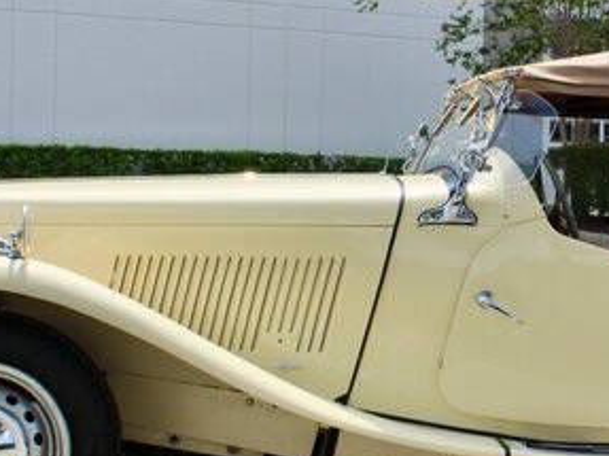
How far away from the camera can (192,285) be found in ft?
14.7

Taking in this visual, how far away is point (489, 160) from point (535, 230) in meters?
0.30

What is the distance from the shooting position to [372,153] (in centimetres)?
2934

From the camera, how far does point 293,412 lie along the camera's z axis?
4.21 meters

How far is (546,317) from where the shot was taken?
14.4 ft

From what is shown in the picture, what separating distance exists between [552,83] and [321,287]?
43.0 inches

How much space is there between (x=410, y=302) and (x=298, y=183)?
0.65 m

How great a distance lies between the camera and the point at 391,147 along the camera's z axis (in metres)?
29.4

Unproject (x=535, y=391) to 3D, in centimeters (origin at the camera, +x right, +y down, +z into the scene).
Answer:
(76, 54, 440)

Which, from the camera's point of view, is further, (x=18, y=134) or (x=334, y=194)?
(x=18, y=134)

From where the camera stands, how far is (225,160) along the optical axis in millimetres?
27317

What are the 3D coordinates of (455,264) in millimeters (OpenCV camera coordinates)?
(489, 118, 4397)

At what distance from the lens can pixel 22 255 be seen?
14.3 ft

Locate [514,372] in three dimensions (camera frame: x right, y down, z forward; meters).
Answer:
(0.68, 0.47, 4.40)

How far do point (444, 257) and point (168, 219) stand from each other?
2.95 ft

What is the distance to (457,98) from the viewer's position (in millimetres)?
5338

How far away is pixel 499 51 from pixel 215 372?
2434 cm

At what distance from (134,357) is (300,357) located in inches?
20.5

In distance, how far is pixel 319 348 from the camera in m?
4.45
